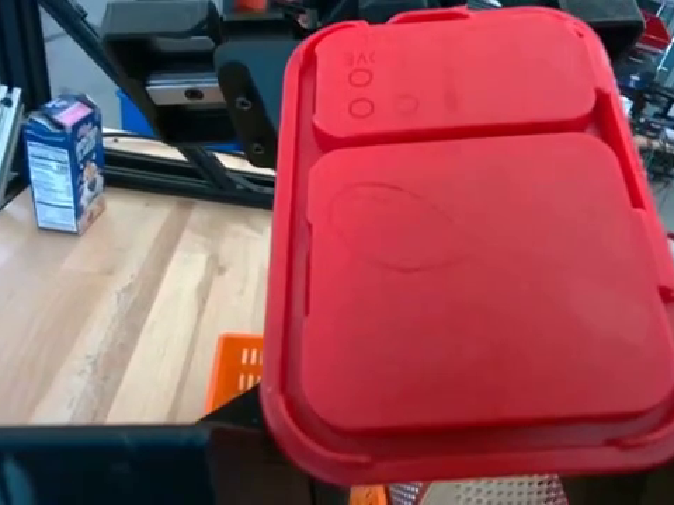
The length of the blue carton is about 5.4 inches.
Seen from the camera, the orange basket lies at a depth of 14.4 inches.
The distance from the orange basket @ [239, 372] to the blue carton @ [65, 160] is 11.0 inches.
